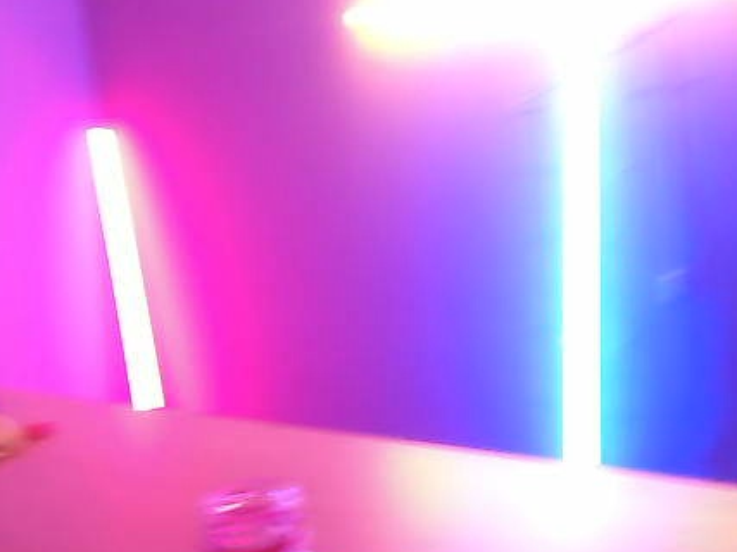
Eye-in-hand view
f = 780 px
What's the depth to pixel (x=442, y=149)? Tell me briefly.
Pixel (x=442, y=149) appears at a camera distance of 2.1m.
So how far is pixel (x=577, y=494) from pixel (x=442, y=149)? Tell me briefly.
Taking depth into account, pixel (x=577, y=494) and pixel (x=442, y=149) are 1.5m apart.
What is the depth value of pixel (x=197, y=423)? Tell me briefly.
In this image, the depth of pixel (x=197, y=423) is roughly 1.0m.
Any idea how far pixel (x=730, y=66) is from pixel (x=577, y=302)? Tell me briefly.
The distance separating pixel (x=730, y=66) and pixel (x=577, y=302) is roughly 0.6m.
